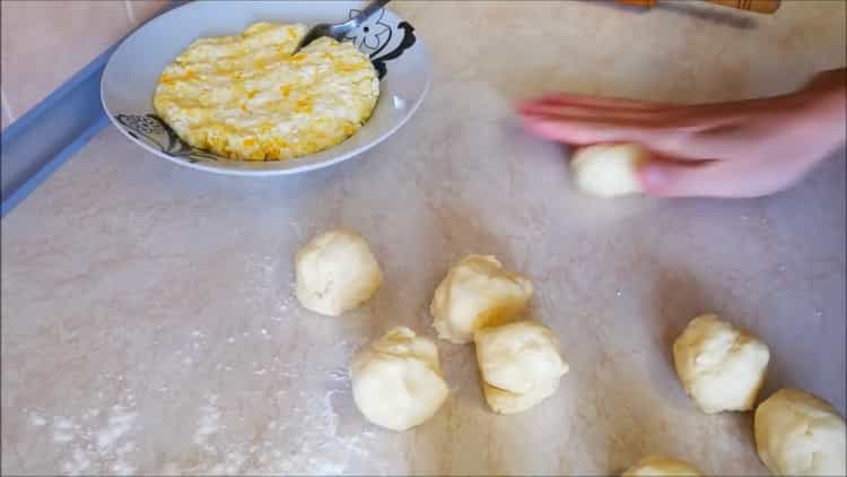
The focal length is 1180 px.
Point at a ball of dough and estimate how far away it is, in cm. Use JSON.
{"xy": [398, 380], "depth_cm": 68.7}
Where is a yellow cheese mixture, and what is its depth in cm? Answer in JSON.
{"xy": [267, 93], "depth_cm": 84.1}
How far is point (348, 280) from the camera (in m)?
0.743
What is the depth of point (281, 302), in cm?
76.2
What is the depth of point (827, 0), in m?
1.028
